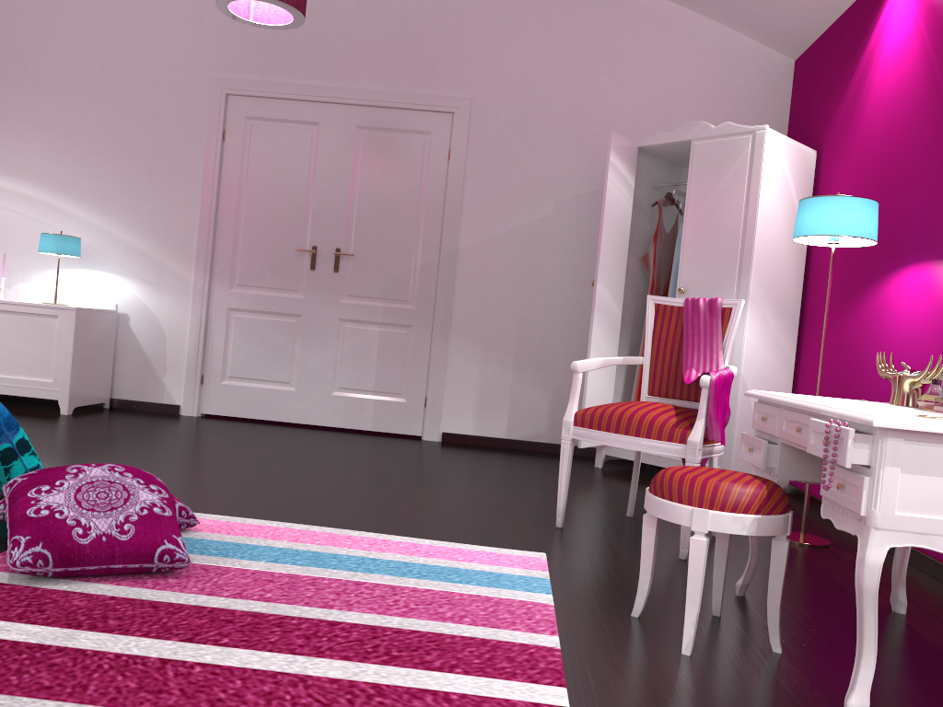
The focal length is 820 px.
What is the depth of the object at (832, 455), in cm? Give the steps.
Opposite edges: (838, 421), (825, 490)
True size ≈ 14.2 cm
Apparent size = sqrt((838 - 825)^2 + (490 - 421)^2) = 70 px
Depth = focal length * true size / apparent size = 820 * 14.2 / 70 = 166.3 cm
